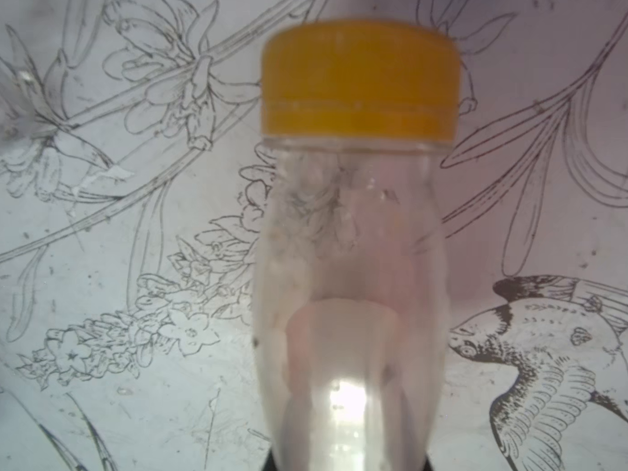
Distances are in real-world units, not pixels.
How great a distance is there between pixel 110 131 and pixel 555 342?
0.571ft

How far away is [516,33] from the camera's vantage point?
0.269ft

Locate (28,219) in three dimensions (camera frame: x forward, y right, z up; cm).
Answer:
(11.9, -10.1, 0.6)

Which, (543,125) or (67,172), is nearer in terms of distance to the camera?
(543,125)

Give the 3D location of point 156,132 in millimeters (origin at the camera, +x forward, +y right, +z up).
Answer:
(104, -51, 32)

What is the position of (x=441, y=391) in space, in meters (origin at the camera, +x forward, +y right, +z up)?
(0.123, 0.052, -0.059)

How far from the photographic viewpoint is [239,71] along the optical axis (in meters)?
0.095

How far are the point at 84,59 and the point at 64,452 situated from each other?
158 mm

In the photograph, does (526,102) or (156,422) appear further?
(156,422)

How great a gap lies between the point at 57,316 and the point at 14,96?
76 millimetres

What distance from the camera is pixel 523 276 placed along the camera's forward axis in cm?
10.4

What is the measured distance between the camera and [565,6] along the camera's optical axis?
78 millimetres

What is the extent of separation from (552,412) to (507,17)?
140 mm

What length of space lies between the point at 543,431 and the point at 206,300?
0.483 ft

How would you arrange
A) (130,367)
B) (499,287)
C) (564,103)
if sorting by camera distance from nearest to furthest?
(564,103) → (499,287) → (130,367)

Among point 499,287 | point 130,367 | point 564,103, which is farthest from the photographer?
point 130,367

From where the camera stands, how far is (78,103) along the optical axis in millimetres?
104

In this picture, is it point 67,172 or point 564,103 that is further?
point 67,172

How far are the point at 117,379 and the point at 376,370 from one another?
0.361 feet

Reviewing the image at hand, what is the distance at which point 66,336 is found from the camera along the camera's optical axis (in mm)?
134

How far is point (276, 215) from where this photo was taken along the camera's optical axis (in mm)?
108

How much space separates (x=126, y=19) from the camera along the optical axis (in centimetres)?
9.5

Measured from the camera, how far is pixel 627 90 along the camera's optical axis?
0.083m
